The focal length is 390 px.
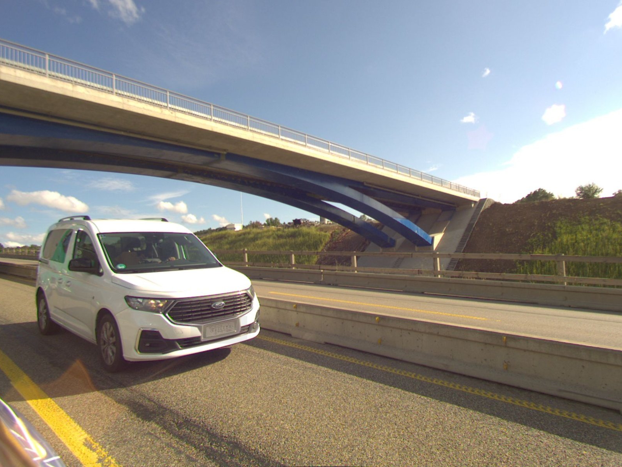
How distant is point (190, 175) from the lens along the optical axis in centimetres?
2848

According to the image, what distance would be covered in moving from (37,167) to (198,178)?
9657mm

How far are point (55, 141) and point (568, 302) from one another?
20967 mm

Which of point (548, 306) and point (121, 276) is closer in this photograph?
point (121, 276)

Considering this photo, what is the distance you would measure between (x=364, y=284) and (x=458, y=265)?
101ft

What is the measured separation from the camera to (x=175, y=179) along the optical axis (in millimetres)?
29690

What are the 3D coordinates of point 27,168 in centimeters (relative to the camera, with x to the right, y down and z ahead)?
(-1634, -364, 2309)

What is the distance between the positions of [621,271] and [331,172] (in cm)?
2508

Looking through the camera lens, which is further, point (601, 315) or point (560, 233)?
point (560, 233)

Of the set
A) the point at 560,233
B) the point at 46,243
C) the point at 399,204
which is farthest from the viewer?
the point at 399,204

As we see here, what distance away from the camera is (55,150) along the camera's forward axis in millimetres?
19659

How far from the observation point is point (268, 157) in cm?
2602

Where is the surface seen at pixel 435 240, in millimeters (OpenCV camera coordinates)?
(14977, 784, 45696)

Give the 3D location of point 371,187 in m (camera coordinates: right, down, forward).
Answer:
(5.64, -4.18, 36.01)

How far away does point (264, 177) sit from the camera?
29.0 metres

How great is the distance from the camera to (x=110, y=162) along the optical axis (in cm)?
2454

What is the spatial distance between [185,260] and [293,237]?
61109mm

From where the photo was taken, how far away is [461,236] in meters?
45.4

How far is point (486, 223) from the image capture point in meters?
45.7

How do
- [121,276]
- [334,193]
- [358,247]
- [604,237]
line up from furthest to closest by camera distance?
[358,247], [604,237], [334,193], [121,276]

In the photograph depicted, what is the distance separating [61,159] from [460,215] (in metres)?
43.6

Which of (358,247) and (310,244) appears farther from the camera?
(310,244)

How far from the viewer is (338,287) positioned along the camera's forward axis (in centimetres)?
1369
